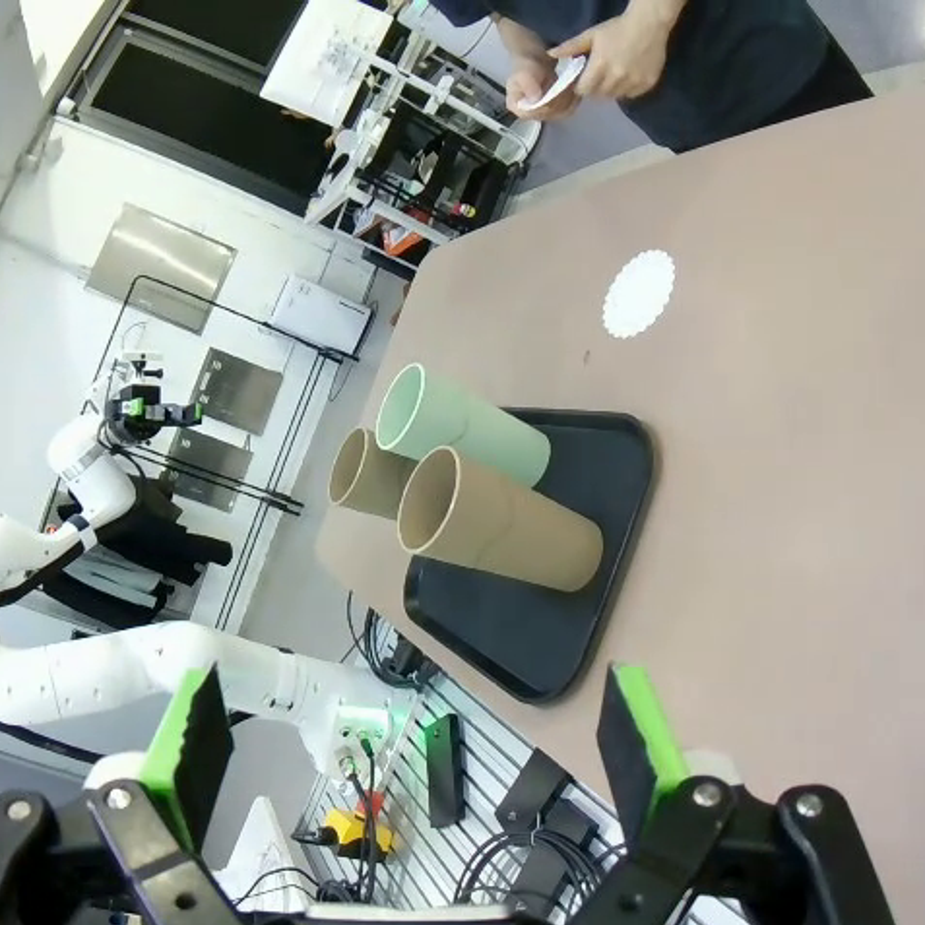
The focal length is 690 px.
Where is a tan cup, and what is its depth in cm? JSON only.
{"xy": [369, 476], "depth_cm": 68.6}
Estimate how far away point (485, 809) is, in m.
0.788
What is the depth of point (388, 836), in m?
0.939
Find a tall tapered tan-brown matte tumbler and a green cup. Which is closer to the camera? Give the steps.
Tall tapered tan-brown matte tumbler: at (464, 514), depth: about 49.6 cm
Green cup: at (431, 412), depth: about 61.1 cm
Comparison: 49.6 < 61.1
Answer: tall tapered tan-brown matte tumbler
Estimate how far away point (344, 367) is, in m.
4.624
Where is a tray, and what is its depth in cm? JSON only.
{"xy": [530, 635], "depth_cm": 61.3}
